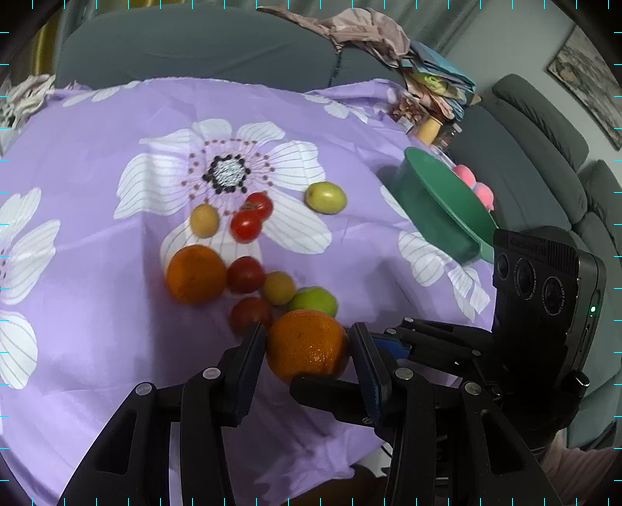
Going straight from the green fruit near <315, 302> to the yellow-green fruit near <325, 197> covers 5.0 inches.
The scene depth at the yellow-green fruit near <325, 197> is 9.6 inches.
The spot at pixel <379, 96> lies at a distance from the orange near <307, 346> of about 29.5 inches.
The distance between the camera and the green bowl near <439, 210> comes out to 9.3 inches.
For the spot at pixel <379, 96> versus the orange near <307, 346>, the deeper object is the spot at pixel <379, 96>.
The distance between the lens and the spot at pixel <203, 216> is 6.9 inches.
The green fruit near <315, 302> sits 6.4 inches from the camera.
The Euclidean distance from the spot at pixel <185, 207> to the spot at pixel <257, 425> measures 7.2 inches.
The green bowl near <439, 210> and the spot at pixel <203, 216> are 9.5 inches apart.
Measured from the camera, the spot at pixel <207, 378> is 2.8 inches away.
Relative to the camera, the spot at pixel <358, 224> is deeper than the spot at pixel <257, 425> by 5.7 inches.
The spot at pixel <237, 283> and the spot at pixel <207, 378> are 3.8 inches apart.
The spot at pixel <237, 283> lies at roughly 6.5 inches from the camera.
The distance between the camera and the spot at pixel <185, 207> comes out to 7.5 inches.
